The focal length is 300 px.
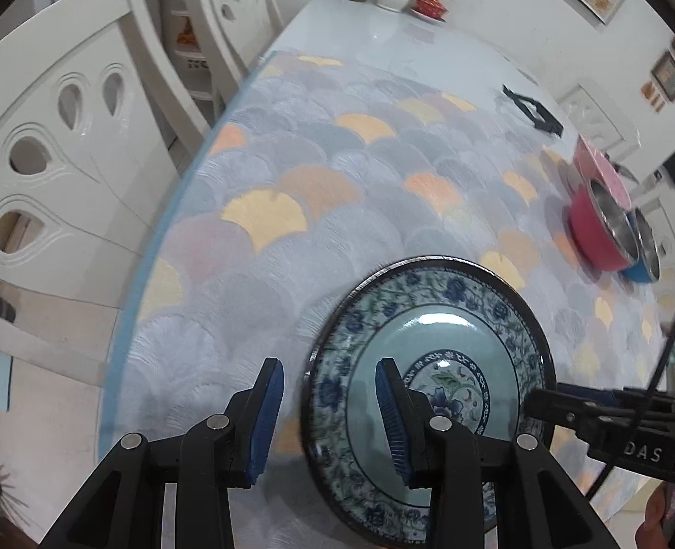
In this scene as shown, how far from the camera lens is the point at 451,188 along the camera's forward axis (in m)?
0.246

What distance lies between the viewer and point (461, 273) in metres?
0.169

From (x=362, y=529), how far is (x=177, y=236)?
0.194 metres

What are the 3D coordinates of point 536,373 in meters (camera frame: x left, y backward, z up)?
(-0.129, -0.152, -0.062)

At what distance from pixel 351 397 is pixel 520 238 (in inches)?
8.94

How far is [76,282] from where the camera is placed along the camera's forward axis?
19.1 cm

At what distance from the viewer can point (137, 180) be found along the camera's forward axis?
0.858 feet

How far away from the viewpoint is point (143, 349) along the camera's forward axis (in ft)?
0.445

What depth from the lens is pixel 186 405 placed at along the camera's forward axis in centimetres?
13.1

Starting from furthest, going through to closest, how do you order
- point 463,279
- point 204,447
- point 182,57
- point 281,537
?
point 182,57 > point 463,279 > point 281,537 > point 204,447

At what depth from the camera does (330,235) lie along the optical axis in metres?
0.194

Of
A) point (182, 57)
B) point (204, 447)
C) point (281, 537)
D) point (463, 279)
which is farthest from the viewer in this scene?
point (182, 57)

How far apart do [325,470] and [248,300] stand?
0.330 ft

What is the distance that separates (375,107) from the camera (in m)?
0.275

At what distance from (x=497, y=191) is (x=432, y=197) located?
94mm

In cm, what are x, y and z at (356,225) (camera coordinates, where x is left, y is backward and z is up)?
(-1.3, -20.2, 3.4)

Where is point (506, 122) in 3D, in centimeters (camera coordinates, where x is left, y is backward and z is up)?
(-25.6, -35.2, 23.2)

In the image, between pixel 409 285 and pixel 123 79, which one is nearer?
pixel 409 285

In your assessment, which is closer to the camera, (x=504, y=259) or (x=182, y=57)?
(x=504, y=259)

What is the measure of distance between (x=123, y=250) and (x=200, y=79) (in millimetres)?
902

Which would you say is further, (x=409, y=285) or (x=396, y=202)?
(x=396, y=202)

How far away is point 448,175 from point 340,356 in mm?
205

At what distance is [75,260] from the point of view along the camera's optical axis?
0.618 feet
